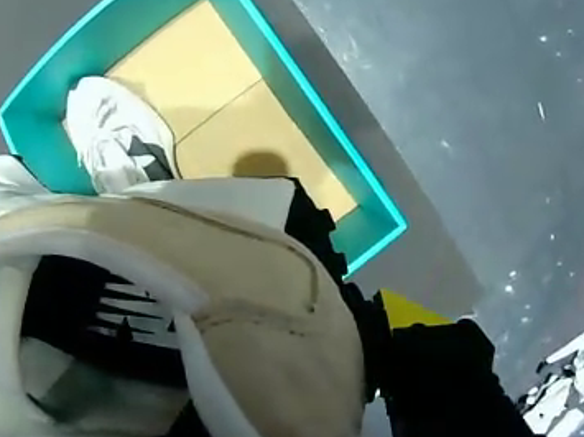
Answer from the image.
Input: Compute the depth of the spot at (328, 202) in camera coordinates. Report lengths in millimetres.
Output: 464 mm
Input: Compute the depth of the spot at (147, 17) in camera coordinates. Report lengths in millimetres.
Output: 344 mm
Input: Compute the depth of the spot at (533, 293) in camera coordinates. Report lengths in millimetres.
Output: 1478 mm
Input: Compute the depth of the spot at (300, 59) in camera coordinates. Report lengths in millimetres.
Output: 425 mm
